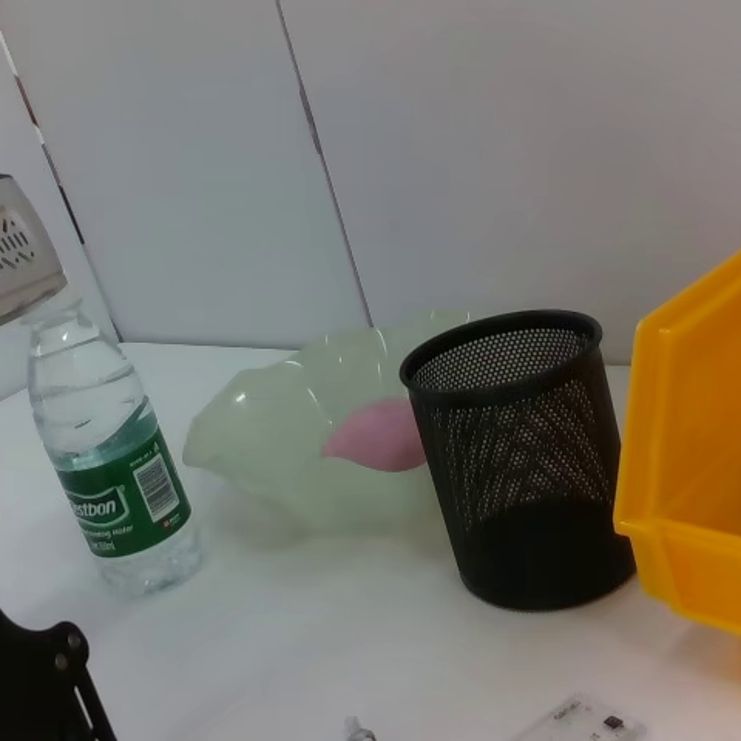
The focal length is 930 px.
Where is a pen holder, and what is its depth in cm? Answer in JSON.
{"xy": [522, 454], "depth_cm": 36.5}
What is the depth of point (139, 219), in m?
0.923
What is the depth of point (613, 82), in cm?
50.8
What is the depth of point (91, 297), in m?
1.045
